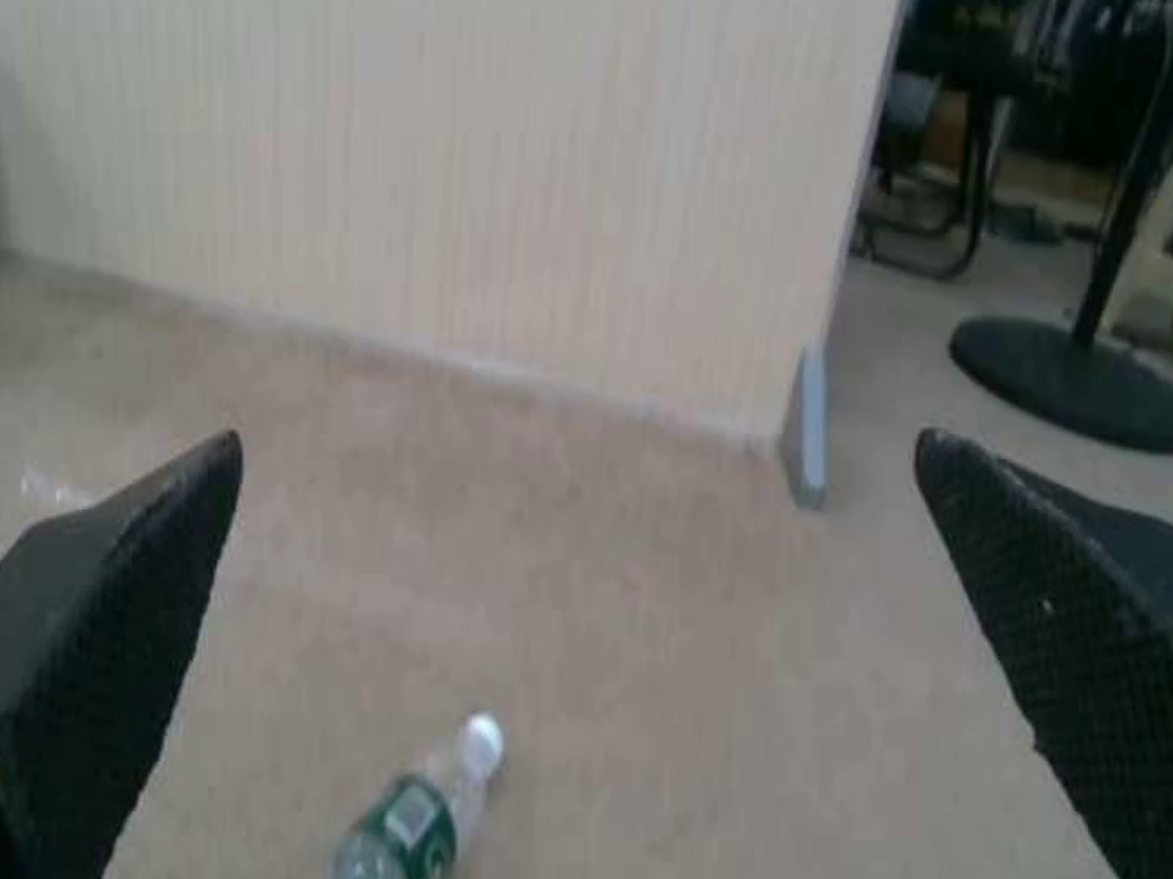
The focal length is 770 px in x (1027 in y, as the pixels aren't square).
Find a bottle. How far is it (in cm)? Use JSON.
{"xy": [397, 857], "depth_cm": 44.4}
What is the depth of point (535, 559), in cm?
79.4
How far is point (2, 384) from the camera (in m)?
0.910
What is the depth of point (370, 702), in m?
0.619
